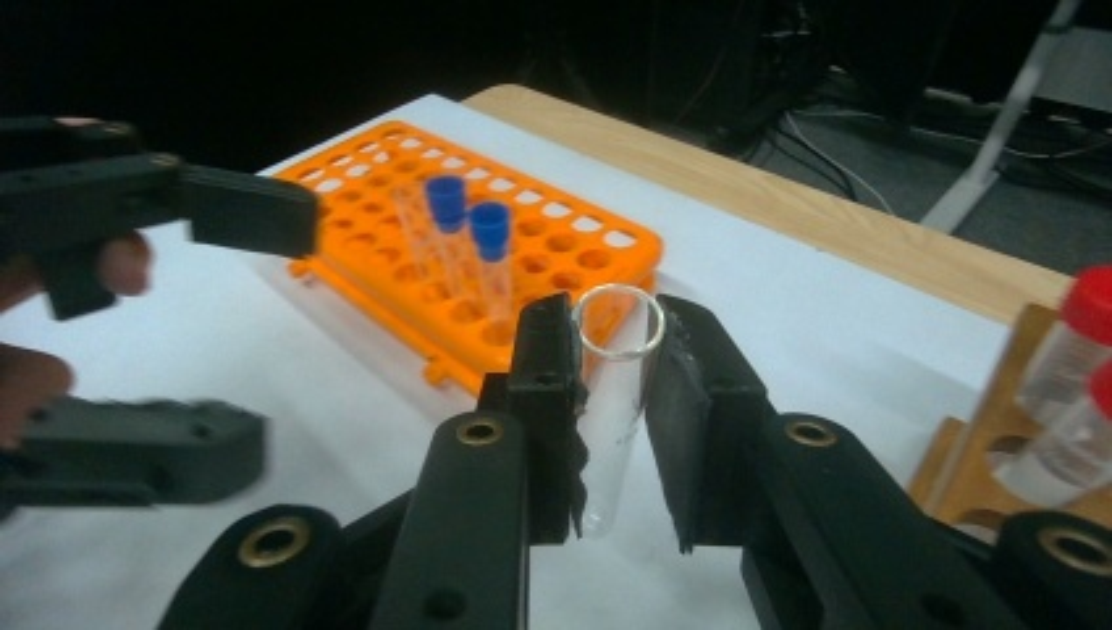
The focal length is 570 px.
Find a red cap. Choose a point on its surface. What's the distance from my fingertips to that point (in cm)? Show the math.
Where the fingertips would meet: at (600, 347), depth: about 11.2 cm
Red cap: at (1087, 308), depth: about 14.3 cm
Forward = object depth - fingertip depth = 14.3 - 11.2 = 3.1 cm
Right of the fingertips: about 12.6 cm
Down from the fingertips: about -0.8 cm
Distance = sqrt(forward^2 + right^2 + down^2) = sqrt(3.1^2 + 12.6^2 + (-0.8)^2) = 13.0 cm
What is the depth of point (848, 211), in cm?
42.4
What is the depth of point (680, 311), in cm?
8.6
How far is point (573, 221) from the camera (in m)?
0.320
